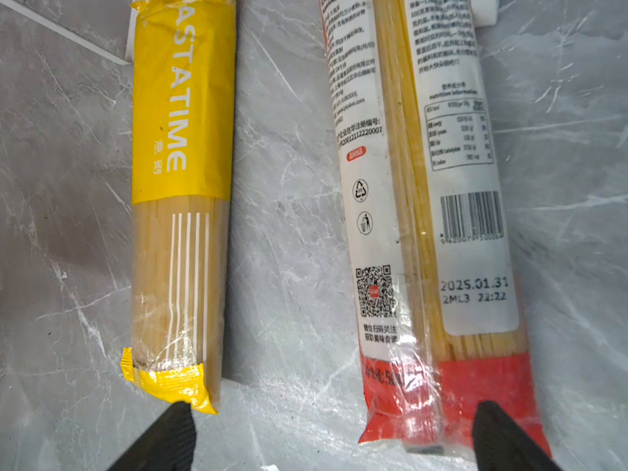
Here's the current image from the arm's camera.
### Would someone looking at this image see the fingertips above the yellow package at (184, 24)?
No.

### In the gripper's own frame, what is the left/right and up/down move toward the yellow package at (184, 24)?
Go 4.3 inches left and 3.8 inches up.

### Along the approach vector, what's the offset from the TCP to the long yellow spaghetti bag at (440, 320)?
Around 2.3 inches forward.

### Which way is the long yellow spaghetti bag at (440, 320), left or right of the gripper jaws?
right

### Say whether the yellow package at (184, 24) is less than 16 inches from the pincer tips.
yes

